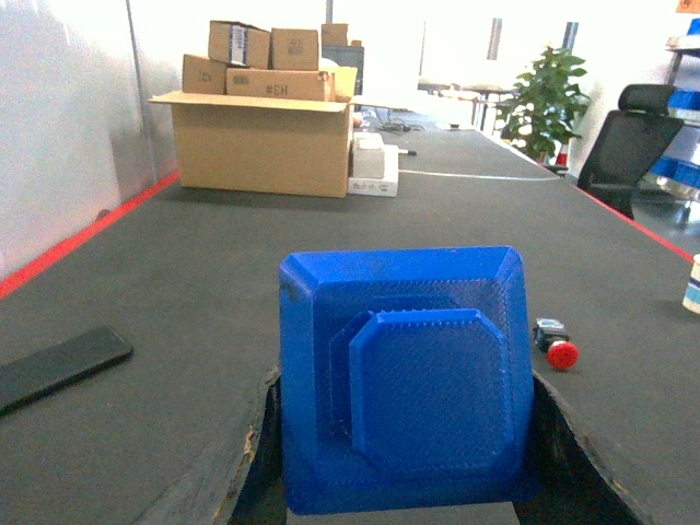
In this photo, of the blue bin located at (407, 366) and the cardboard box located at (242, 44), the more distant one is the cardboard box.
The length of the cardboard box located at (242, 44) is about 151mm.
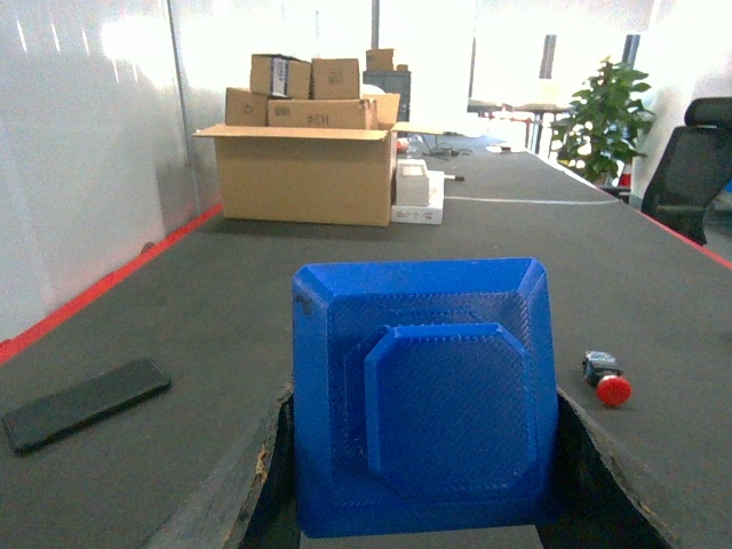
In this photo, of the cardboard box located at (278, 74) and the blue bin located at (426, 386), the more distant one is the cardboard box.
